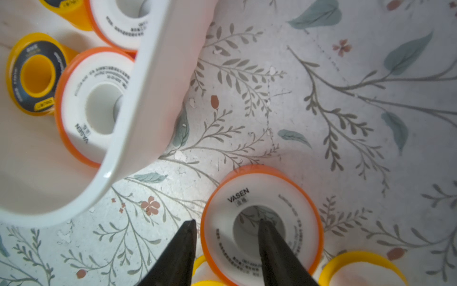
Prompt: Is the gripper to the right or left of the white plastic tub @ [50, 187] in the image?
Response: Right

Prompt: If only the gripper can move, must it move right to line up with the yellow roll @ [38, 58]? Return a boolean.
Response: False

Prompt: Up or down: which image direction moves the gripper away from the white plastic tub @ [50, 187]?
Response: Down

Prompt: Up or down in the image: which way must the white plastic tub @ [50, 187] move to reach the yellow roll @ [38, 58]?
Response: Up

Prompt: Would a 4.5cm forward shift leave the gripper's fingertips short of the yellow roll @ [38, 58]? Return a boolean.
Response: True

